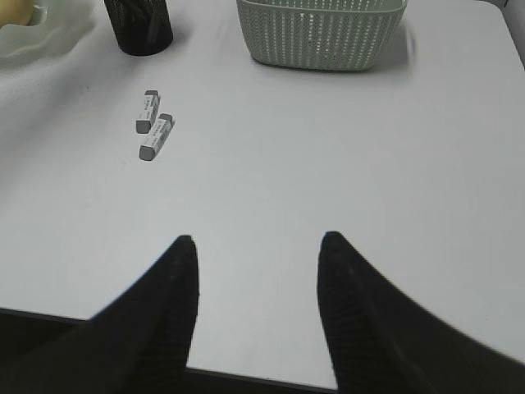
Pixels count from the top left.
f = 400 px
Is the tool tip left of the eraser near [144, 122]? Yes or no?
no
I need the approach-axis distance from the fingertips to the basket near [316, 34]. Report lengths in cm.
38.4 centimetres
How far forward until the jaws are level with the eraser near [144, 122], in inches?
13.3 inches
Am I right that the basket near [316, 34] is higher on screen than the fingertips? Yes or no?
yes
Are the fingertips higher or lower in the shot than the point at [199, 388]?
higher
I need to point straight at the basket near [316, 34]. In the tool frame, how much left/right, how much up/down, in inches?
right 2.8 inches and up 1.4 inches
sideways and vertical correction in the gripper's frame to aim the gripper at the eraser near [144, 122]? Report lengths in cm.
left 12.2 centimetres and down 5.2 centimetres
